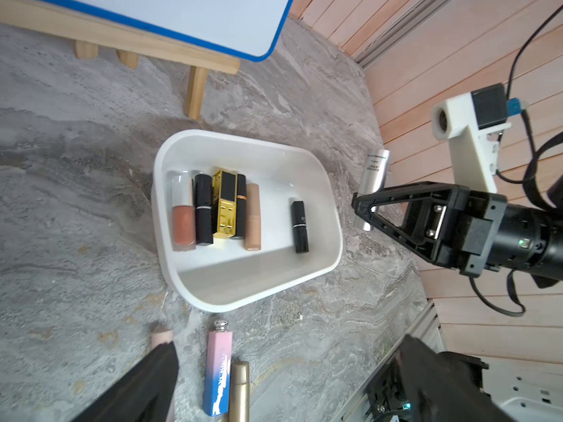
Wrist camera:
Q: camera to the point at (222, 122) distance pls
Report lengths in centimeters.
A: The point at (222, 122) sits about 33.6 centimeters away.
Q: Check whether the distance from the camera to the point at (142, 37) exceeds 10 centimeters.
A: yes
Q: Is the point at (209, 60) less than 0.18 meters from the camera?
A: no
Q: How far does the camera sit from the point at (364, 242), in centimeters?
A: Somewhere near 50.2 centimeters.
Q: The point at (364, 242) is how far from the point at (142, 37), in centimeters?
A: Around 46.5 centimeters, point to point.
